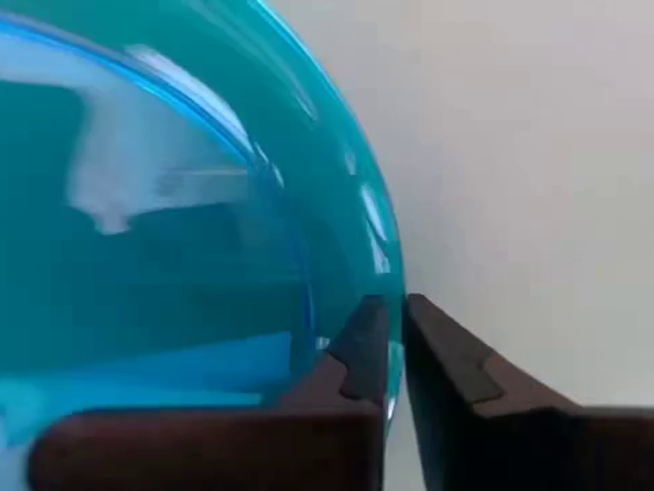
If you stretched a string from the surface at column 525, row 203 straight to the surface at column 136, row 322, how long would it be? About 11.0 centimeters.
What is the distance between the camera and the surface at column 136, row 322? About 12.2 centimeters.
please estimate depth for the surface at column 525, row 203 About 11.7 centimeters.
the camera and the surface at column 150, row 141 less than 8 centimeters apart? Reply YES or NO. NO.
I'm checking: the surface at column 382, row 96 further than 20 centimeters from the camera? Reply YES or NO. NO.
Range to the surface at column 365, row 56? About 10.8 centimeters.
